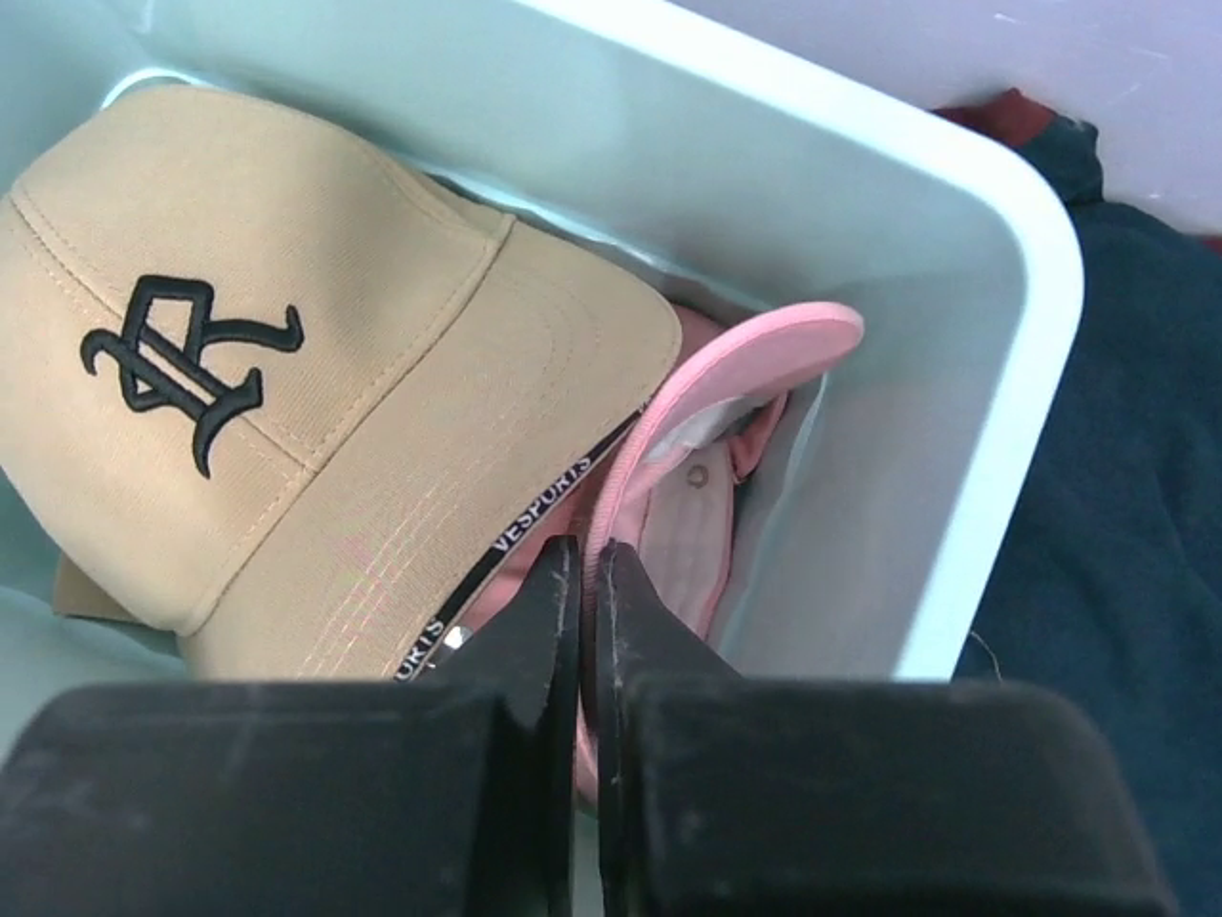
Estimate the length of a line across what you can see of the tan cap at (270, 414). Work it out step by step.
Physical size ≈ 13.5 cm
Edges: (164, 628), (396, 163)
Size in the image = √((396 − 164)² + (628 − 163)²) = 520 px
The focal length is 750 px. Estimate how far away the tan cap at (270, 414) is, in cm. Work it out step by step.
Distance from the camera = focal length × physical size ÷ size in the image = 750 × 13.5 ÷ 520 = 19.5 cm
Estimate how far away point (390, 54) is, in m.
0.18
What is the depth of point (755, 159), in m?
0.17
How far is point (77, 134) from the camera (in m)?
0.20
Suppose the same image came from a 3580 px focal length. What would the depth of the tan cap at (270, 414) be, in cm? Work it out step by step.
Distance from the camera = focal length × physical size ÷ size in the image = 3580 × 13.5 ÷ 520 = 92.9 cm
